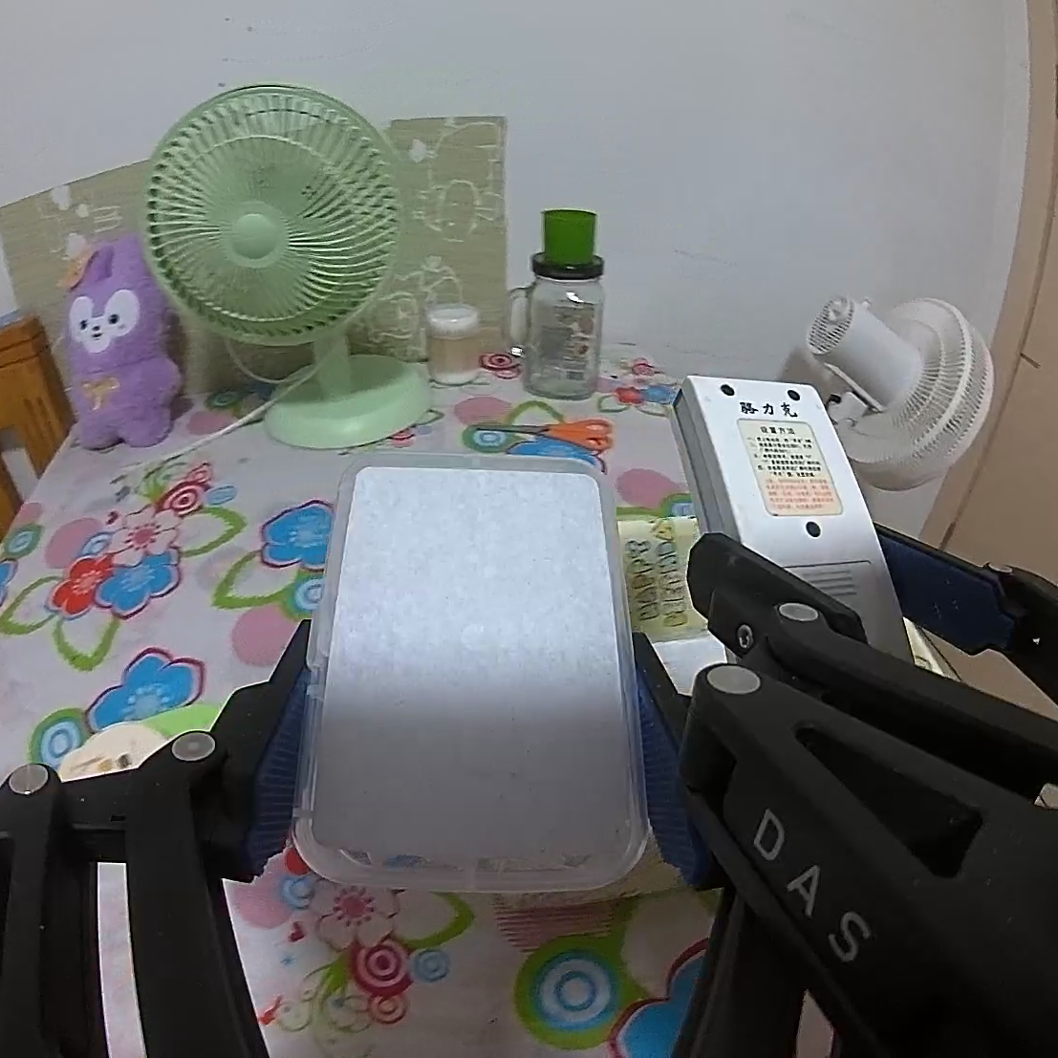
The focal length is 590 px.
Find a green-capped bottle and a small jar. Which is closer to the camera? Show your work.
Green-capped bottle: at (564, 313), depth ≈ 54.4 cm
Small jar: at (453, 343), depth ≈ 60.5 cm
Comparison: 54.4 < 60.5
Closer to the camera: green-capped bottle
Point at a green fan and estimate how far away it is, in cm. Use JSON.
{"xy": [282, 265], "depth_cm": 39.2}
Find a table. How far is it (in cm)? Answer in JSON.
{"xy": [158, 504], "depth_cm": 46.8}
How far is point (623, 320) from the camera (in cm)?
71.8
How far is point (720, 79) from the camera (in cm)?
54.9
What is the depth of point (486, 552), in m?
0.108
